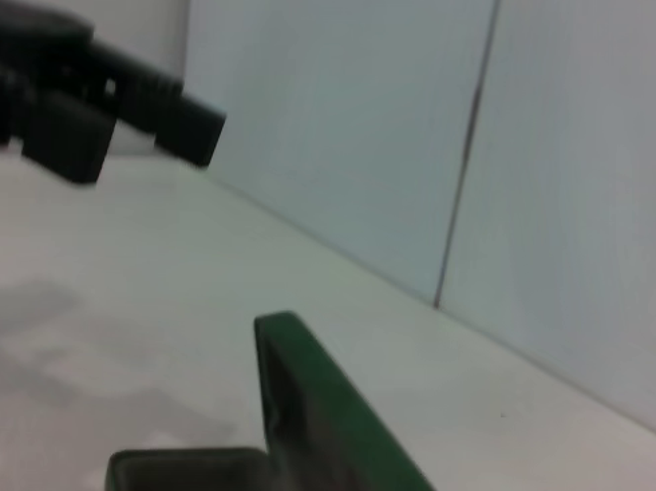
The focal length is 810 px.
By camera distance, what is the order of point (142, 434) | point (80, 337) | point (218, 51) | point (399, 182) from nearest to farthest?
point (142, 434) < point (80, 337) < point (399, 182) < point (218, 51)

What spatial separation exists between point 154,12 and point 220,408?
0.52m

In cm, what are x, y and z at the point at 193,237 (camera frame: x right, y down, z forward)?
(-10.5, -0.6, 63.6)

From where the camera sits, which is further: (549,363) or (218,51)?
(218,51)

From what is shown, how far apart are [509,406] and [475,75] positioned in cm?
20.4

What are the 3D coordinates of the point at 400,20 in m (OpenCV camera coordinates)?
(0.050, -0.155, 0.556)

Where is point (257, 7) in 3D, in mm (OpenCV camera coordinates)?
(-61, -208, 705)

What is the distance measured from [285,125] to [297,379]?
0.45 meters

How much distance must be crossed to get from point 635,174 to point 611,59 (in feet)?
0.20

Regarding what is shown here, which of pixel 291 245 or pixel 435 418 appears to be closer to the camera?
pixel 435 418

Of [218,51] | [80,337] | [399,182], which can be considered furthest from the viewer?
[218,51]

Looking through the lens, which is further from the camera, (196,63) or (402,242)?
(196,63)

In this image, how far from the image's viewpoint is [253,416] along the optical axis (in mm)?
381

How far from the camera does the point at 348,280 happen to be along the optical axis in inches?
23.06

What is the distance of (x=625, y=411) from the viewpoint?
1.455ft

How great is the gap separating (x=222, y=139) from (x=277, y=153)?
0.10 meters

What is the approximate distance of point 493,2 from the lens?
19.18 inches

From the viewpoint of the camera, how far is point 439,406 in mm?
419

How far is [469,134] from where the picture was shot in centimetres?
51.3

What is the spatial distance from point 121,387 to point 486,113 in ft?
0.89

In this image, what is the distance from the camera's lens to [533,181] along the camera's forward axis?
0.47 metres

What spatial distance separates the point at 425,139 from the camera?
54.6 cm

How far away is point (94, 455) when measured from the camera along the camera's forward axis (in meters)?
0.34
